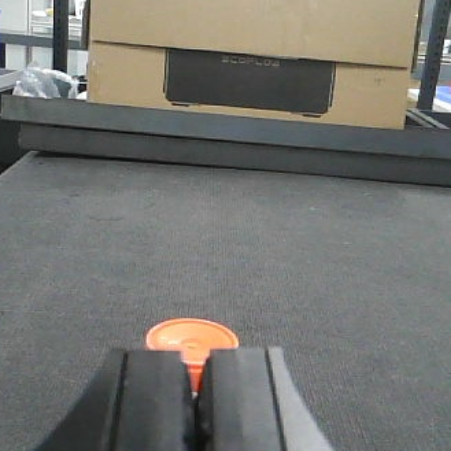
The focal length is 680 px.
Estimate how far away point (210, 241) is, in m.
0.68
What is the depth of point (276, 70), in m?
0.94
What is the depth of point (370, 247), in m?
0.69
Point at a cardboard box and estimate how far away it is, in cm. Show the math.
Pixel: (267, 39)
Opposite edges: (87, 24), (414, 51)
Size in the image = √((414 - 87)² + (51 - 24)²) = 328 px
True size ≈ 45.0 cm
Depth = focal length × true size / size in the image = 680 × 45.0 / 328 = 93.3 cm
